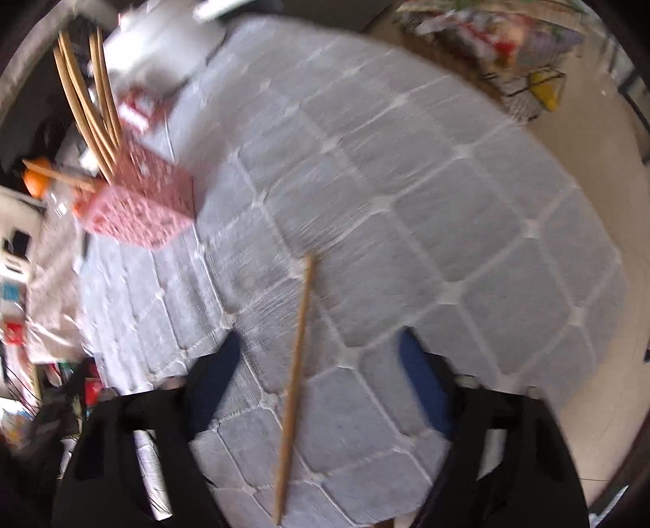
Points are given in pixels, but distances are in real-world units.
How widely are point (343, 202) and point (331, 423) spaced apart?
0.496 feet

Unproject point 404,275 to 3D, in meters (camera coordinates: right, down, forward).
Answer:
(0.050, 0.004, 0.145)

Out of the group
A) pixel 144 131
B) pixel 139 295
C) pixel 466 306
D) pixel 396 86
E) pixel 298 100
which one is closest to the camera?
pixel 466 306

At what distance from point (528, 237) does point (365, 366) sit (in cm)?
13.4

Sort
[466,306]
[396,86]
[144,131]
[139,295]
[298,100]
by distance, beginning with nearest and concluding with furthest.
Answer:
[466,306], [396,86], [298,100], [139,295], [144,131]

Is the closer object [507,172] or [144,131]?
[507,172]

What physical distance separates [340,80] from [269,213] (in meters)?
0.150

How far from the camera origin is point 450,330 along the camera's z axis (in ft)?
0.422

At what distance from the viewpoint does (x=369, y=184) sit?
16.4 centimetres

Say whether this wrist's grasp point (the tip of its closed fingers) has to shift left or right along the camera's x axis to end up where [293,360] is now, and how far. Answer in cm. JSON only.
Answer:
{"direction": "left", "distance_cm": 1.9}

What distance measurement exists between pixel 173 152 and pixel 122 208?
5.89 inches

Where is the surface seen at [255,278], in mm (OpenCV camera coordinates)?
(-49, 7, 184)

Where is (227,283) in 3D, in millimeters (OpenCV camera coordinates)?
(-76, 12, 193)

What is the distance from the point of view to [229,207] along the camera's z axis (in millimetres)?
207

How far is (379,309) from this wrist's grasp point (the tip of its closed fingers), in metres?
0.041

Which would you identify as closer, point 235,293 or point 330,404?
point 330,404

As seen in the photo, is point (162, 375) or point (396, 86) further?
point (162, 375)

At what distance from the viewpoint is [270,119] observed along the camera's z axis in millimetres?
211

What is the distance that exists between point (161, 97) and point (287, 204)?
1.085 ft

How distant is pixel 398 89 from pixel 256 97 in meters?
0.156

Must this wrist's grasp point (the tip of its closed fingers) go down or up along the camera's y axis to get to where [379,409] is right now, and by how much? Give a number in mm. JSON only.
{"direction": "down", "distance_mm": 51}

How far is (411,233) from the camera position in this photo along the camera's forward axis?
0.485 ft

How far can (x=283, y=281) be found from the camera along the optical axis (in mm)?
175

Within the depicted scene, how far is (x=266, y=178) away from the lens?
19.7cm

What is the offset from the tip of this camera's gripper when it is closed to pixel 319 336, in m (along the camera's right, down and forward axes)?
(-0.002, 0.007, 0.029)

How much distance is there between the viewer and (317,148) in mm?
185

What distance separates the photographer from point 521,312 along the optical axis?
114 mm
